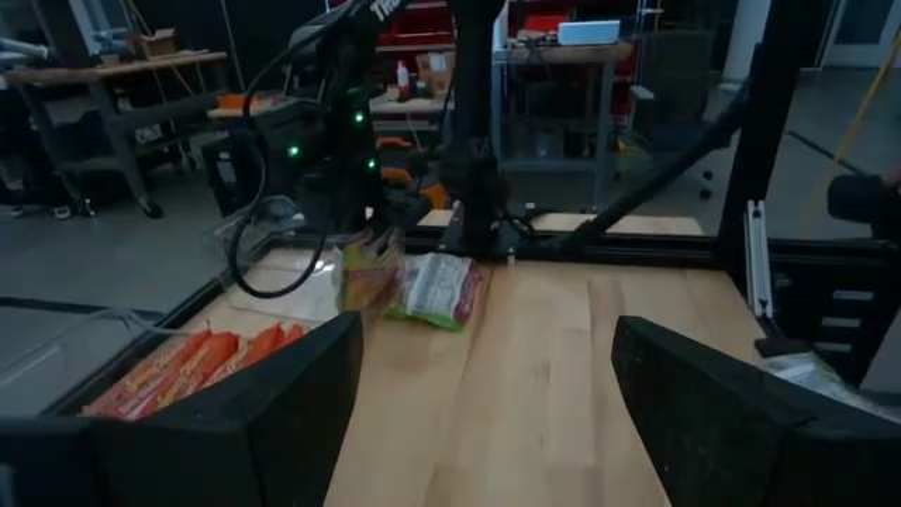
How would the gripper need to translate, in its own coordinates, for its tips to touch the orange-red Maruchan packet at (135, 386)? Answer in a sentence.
Go 259 mm left, 159 mm down and 199 mm forward.
